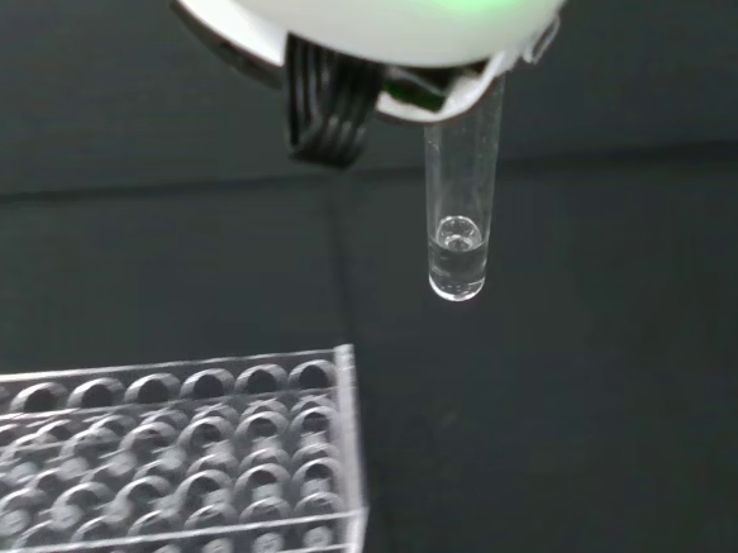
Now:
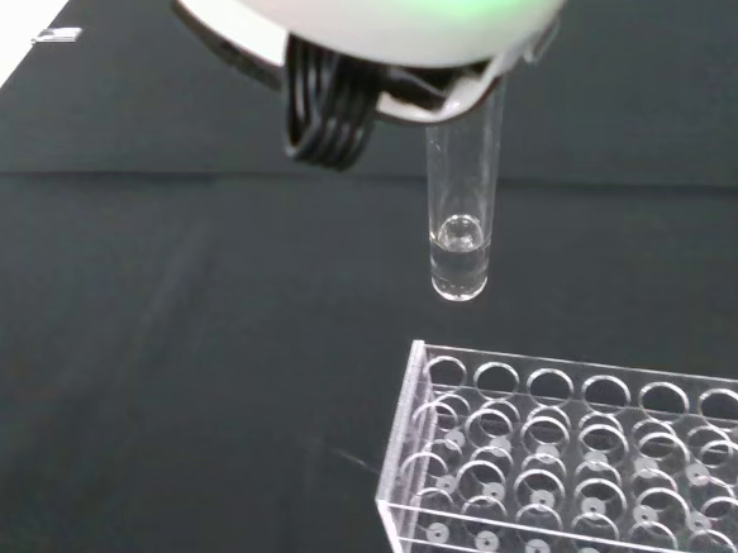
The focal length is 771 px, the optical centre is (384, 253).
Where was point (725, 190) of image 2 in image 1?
[187, 188]
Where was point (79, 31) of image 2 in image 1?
out of view
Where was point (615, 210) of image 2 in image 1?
[81, 217]
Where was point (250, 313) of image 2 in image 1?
out of view
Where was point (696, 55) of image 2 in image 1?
[174, 62]
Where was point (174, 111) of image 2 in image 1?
out of view
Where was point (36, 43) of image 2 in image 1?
out of view
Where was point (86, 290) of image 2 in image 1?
out of view
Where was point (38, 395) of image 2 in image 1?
out of view
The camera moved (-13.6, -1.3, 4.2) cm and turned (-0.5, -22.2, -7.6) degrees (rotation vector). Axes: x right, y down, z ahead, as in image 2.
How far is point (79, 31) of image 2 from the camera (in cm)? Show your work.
In image 1: out of view, so can't triangulate
Depth by eye: about 73.7 cm
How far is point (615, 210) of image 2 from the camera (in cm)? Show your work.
In image 1: (81, 217)
Lens distortion: small
Without the rotation = (81, 217) rotated by (0.5, 22.2, 7.6) degrees = (400, 195)
Parallax in x = 400 - 615 = -215 px
Pixels from centre = 400 - 384 = 16 px
Depth = (focal length * move right - pixels from centre * move ahead) / parallax = (771 * (-13.6) - 16 * 4.2) / (-215) = (-10485.6 - 67.2) / (-215) = -10552.8 / (-215) = 49.1 cm
